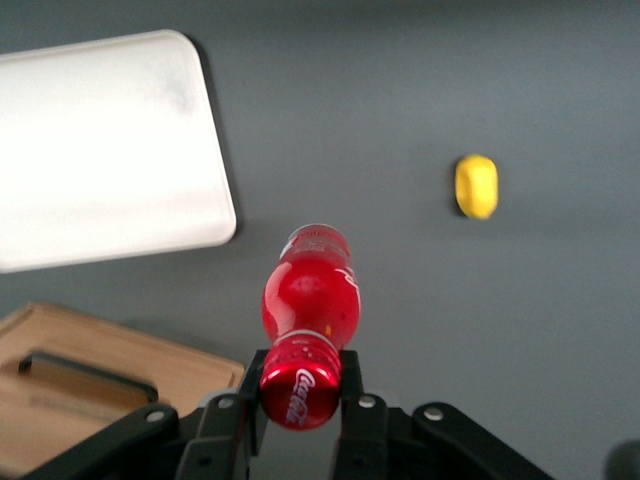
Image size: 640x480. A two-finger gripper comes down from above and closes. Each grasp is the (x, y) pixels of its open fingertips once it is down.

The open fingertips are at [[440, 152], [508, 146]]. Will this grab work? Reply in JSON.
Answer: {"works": false, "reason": "slips"}

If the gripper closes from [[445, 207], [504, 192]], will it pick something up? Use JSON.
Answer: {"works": true}

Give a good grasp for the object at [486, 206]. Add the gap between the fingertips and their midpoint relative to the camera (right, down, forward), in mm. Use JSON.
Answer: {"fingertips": [[446, 192], [500, 177]], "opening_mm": 70, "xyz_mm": [192, -72, 495]}

